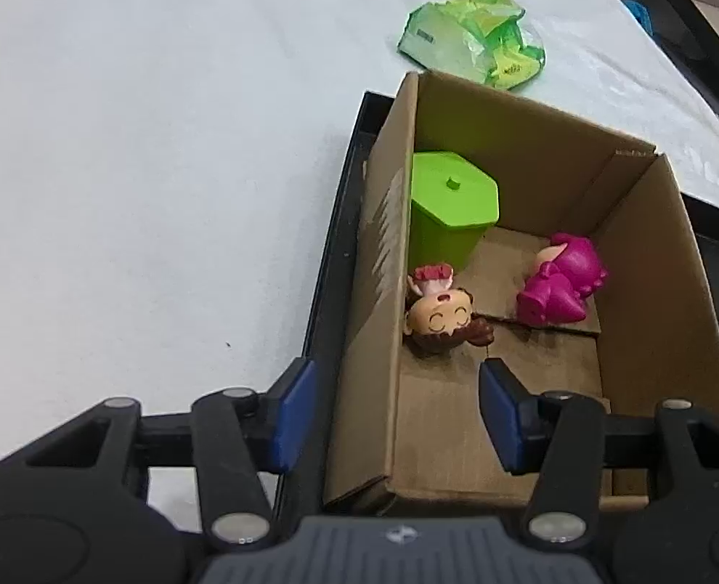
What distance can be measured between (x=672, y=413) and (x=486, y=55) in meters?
0.369

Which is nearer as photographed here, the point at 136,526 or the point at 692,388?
the point at 136,526

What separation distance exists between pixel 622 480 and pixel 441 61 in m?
0.338

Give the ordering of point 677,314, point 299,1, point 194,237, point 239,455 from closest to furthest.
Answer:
point 239,455 → point 677,314 → point 194,237 → point 299,1

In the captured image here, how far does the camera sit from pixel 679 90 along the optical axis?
51.7 cm

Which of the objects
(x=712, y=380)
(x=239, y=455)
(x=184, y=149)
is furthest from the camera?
(x=184, y=149)

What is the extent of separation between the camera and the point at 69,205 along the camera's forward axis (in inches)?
10.89

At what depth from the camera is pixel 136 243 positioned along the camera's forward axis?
0.274m

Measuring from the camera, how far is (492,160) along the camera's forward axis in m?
0.279

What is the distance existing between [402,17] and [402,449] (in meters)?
0.404

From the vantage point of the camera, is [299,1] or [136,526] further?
[299,1]

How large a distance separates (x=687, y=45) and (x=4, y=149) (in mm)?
911

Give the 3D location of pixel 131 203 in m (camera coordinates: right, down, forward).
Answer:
(-0.131, -0.048, 0.287)

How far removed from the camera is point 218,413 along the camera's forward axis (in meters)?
0.097

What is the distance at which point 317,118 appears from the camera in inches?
14.11

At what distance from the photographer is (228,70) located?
368mm

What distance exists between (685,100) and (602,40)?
0.401 feet

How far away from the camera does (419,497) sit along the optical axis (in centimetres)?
14.8

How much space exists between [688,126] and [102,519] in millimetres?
614

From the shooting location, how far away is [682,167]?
0.439m

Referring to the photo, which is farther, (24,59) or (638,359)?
(24,59)

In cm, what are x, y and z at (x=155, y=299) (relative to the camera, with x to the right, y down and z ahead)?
(-10.3, 0.5, 26.0)

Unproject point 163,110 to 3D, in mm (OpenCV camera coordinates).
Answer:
(-134, -119, 332)
